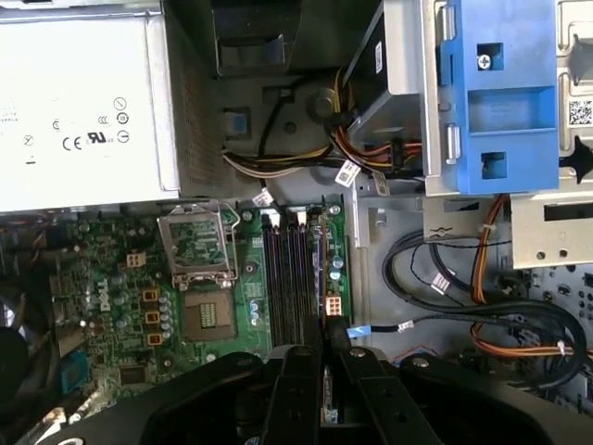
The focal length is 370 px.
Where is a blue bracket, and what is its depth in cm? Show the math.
Position in the image: (499, 94)
Edge pixels: (453, 97), (556, 95)
Size in pixels = sqrt((556 - 453)^2 + (97 - 95)^2) = 103 px
Actual size: about 4.1 cm
Depth = focal length * actual size / size in pixels = 370 * 4.1 / 103 = 14.7 cm
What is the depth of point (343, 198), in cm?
30.8
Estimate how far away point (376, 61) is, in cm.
17.0
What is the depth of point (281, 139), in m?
0.305
